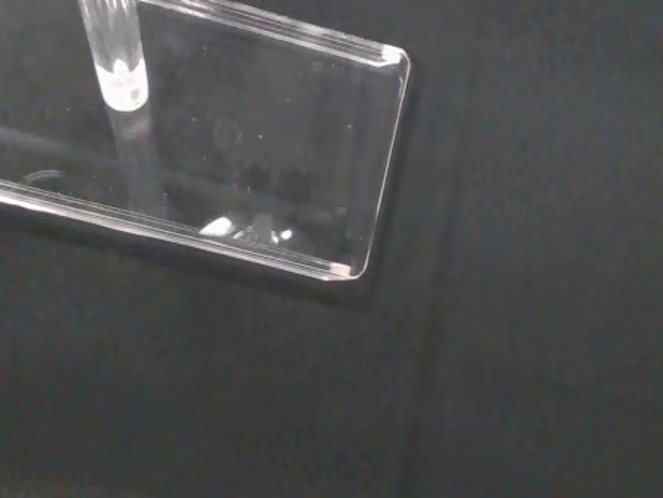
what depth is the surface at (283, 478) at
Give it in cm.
Looks like 30.3 centimetres.
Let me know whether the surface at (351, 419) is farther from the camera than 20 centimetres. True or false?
true
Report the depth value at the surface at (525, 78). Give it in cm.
36.0 centimetres from the camera.
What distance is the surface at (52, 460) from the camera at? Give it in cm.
It's roughly 29.5 centimetres from the lens.
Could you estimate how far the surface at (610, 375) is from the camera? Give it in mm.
Around 329 millimetres.
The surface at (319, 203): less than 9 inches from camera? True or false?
false
